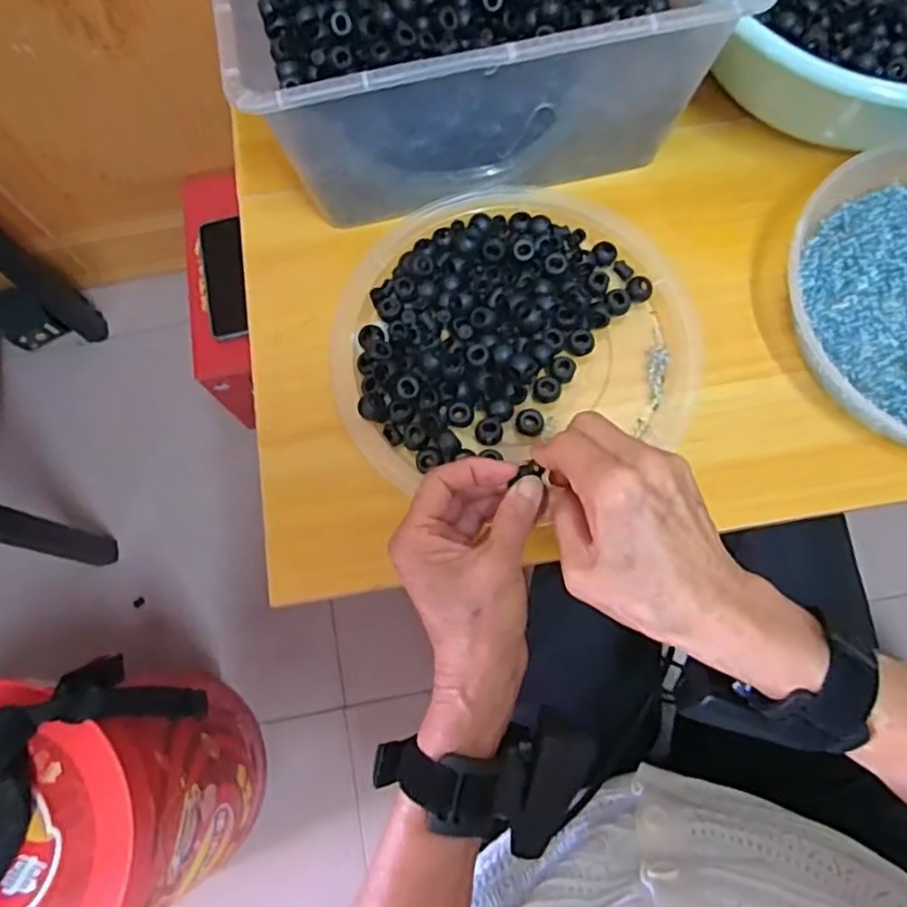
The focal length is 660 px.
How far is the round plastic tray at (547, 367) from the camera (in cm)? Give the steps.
Edges: (331, 346), (702, 346)
True size: about 24.8 cm
Apparent size = 702 - 331 = 371 px
Depth = focal length * true size / apparent size = 660 * 24.8 / 371 = 44.1 cm
